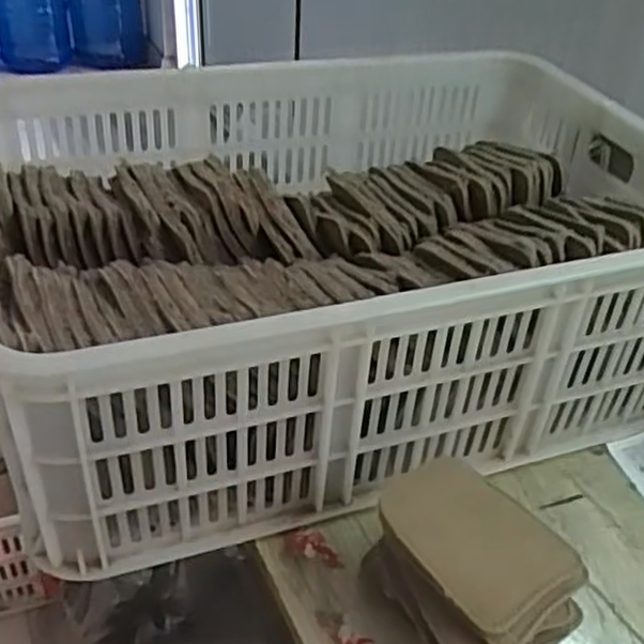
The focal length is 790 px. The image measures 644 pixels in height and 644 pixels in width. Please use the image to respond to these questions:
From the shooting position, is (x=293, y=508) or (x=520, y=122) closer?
(x=293, y=508)

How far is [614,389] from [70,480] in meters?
0.44

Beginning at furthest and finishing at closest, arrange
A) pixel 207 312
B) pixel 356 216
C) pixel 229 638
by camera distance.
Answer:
pixel 229 638, pixel 356 216, pixel 207 312

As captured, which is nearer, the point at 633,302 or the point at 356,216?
the point at 633,302

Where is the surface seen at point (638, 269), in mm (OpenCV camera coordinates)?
(226, -37, 568)

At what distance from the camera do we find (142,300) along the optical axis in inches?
20.23

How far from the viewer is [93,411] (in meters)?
0.47

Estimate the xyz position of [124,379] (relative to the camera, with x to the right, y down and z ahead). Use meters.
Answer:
(-0.110, 0.032, 0.442)

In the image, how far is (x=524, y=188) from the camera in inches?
27.59

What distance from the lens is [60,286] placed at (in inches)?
20.46

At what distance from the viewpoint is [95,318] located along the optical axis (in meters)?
0.49

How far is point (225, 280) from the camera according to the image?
567 millimetres

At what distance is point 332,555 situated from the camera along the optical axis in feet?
1.88

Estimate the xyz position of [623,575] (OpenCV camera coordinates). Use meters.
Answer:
(0.224, 0.187, 0.572)

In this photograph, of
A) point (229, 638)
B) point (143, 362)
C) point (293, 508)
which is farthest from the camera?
point (229, 638)

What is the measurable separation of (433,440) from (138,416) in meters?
0.23

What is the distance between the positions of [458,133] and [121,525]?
62.7 centimetres

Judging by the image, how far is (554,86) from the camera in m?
0.89

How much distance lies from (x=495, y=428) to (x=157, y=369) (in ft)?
0.99

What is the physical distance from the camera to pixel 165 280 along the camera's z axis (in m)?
0.55

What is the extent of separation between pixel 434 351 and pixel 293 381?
0.10 meters

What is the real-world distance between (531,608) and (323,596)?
15.8 centimetres
